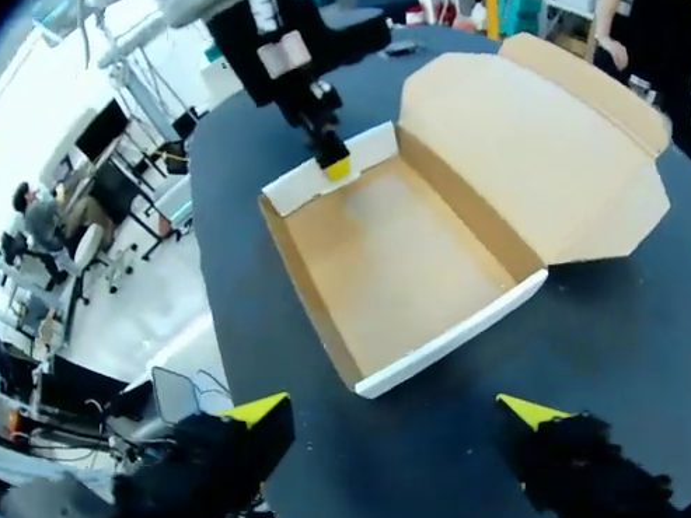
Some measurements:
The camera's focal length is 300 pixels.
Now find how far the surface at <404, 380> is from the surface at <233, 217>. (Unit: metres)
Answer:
approximately 0.267 metres
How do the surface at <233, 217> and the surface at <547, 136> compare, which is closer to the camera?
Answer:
the surface at <547, 136>
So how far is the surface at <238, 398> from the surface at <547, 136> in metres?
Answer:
approximately 0.318 metres
